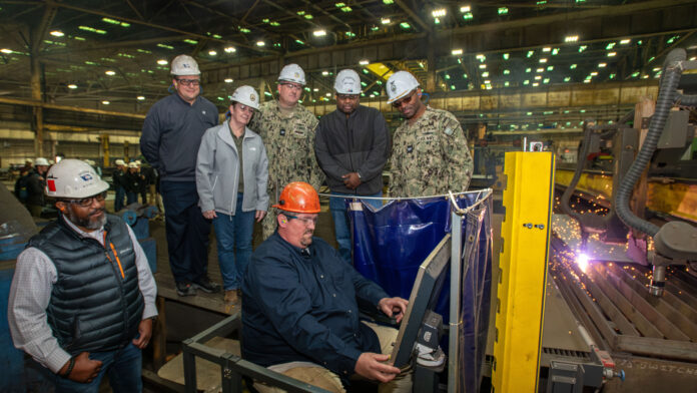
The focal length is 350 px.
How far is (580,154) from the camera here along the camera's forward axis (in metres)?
4.32

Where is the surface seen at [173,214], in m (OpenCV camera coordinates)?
(-1.57, 0.16, 3.12)

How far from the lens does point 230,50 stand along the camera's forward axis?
1342cm

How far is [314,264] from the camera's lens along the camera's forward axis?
2.12 m

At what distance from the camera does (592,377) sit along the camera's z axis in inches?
80.7

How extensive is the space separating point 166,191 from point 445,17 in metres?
12.3

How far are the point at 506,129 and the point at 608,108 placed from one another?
10.4 metres

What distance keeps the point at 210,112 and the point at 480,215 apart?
2.65 m

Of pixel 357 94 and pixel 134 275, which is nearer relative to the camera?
pixel 134 275

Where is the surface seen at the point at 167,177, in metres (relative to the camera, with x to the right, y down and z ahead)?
(-1.61, -0.17, 3.10)

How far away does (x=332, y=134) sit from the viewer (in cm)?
336

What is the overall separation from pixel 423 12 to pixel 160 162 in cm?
1089

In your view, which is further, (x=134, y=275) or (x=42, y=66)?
(x=42, y=66)

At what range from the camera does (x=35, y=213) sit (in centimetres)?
880

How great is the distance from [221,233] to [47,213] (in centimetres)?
900

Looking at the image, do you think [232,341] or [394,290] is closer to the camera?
[394,290]

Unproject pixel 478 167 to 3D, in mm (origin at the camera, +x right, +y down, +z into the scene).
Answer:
(4731, -1041, 12680)

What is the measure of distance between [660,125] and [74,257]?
4.05 m

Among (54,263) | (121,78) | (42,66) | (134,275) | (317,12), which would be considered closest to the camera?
(54,263)

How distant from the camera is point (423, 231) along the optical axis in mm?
2389

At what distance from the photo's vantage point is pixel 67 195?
1.97 meters

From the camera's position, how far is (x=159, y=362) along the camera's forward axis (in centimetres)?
385

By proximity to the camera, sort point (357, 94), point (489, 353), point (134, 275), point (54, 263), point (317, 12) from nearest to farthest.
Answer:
point (54, 263), point (134, 275), point (489, 353), point (357, 94), point (317, 12)
